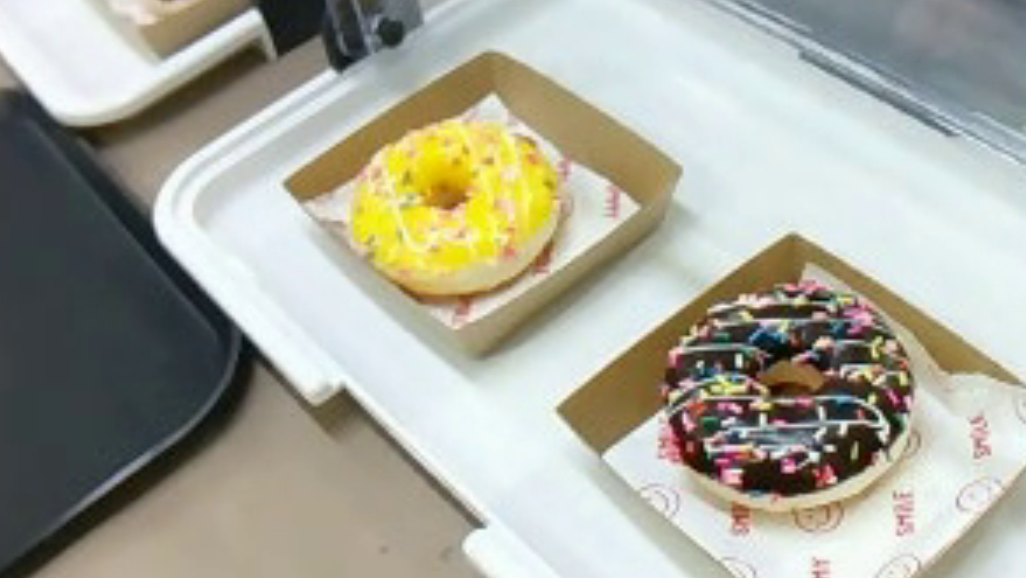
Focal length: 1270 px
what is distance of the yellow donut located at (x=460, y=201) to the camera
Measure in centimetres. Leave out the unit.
56.5
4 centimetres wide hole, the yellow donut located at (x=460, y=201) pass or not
no
